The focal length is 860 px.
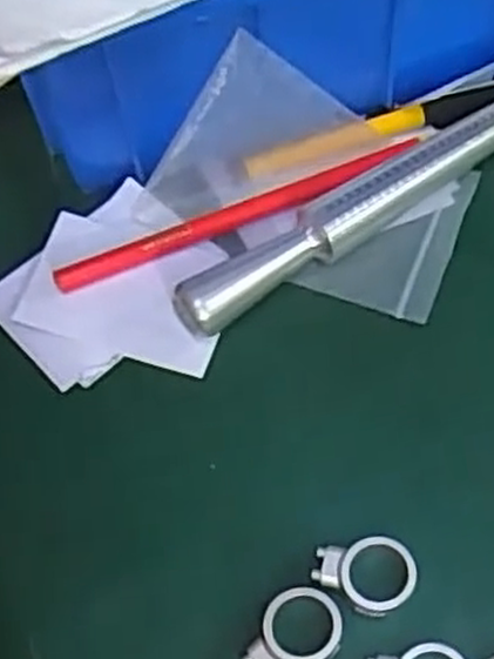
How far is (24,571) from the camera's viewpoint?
29.1cm

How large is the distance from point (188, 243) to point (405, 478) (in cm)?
12.9

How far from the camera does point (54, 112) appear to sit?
376 millimetres

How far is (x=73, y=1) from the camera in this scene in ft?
0.99

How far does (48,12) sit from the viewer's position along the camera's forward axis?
30.2 cm

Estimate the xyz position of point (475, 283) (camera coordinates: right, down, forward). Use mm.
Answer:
(92, -18, 346)

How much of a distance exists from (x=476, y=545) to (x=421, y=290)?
10.7 centimetres

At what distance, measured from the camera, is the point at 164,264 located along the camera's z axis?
0.35 meters

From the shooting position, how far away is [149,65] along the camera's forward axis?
0.36 meters

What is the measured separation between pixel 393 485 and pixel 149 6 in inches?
6.95

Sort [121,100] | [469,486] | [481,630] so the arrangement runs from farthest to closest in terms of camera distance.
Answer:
[121,100], [469,486], [481,630]

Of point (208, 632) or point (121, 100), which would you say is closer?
point (208, 632)

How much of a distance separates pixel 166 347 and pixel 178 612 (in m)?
0.10

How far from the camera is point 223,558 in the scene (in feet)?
0.95

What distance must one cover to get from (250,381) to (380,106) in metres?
0.14

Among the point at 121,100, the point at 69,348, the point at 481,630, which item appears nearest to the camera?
the point at 481,630

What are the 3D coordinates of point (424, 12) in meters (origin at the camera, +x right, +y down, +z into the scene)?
(0.070, -0.122, 0.353)

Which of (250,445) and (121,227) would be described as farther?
(121,227)

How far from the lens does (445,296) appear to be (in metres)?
0.34

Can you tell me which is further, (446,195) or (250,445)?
(446,195)

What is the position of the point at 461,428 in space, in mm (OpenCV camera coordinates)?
(79, 36, 310)

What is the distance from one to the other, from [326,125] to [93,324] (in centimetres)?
12.6

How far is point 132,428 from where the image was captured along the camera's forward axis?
0.32m
